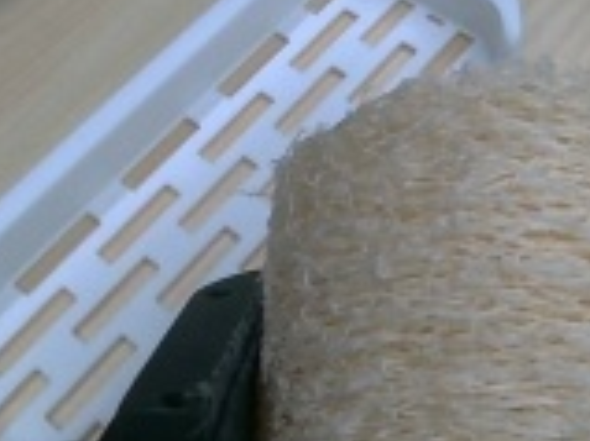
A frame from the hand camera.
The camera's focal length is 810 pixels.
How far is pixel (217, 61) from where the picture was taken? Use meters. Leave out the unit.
0.195
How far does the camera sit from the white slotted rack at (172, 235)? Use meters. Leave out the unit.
0.181
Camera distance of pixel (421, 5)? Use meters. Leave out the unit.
0.203
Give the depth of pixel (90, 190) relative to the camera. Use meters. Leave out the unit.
0.185
